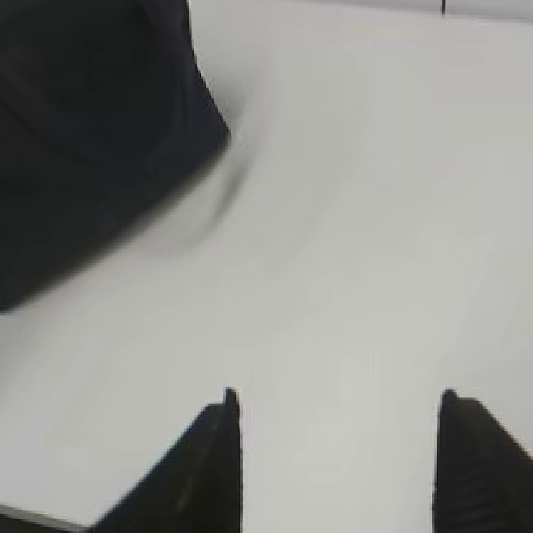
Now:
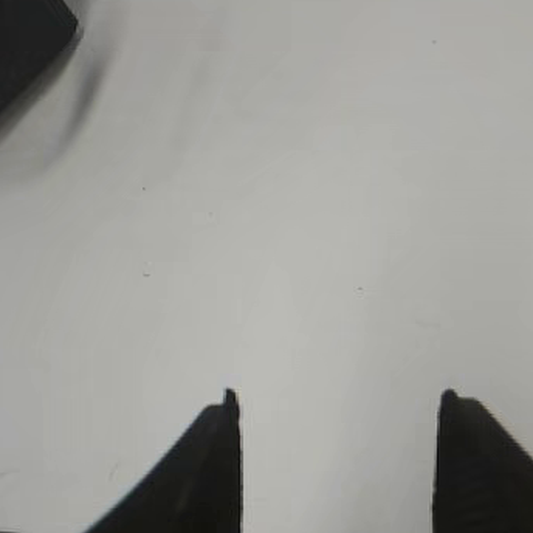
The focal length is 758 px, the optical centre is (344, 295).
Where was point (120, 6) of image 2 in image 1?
[264, 120]
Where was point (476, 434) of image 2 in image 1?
on the gripper
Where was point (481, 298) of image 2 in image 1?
out of view
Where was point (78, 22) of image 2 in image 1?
[229, 130]
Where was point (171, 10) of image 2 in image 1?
[306, 126]
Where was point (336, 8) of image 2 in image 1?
[445, 135]
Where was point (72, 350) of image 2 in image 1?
[199, 399]
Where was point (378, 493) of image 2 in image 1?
out of view
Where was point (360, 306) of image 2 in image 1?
[441, 389]
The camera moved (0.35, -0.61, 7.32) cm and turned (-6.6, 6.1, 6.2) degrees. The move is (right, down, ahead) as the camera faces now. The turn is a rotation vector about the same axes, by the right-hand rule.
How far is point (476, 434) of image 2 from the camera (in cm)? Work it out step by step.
Same point in image 1: it moves with the camera, so can't triangulate
Depth by eye ≈ 10.4 cm
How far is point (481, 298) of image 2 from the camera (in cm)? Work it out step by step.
Same point in image 1: out of view, so can't triangulate
Depth by eye ≈ 40.0 cm
